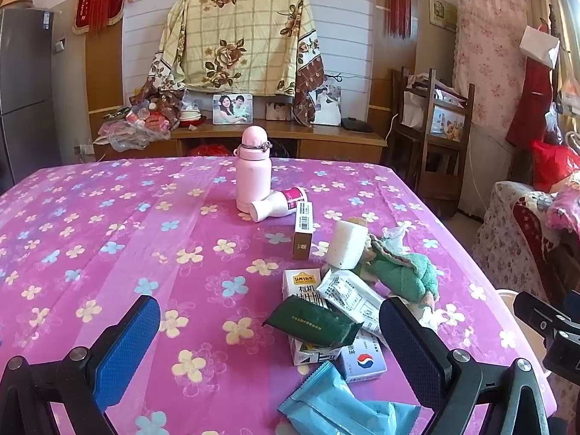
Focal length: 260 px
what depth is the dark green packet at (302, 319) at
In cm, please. Close to 23.3 centimetres.
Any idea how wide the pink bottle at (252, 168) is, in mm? It measures about 65 millimetres.
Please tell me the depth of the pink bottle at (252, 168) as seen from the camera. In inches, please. It's about 18.4 inches away.
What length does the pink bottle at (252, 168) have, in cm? Roughly 14.3 centimetres at its longest.
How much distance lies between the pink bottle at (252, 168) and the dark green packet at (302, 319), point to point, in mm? Looks like 311 millimetres.
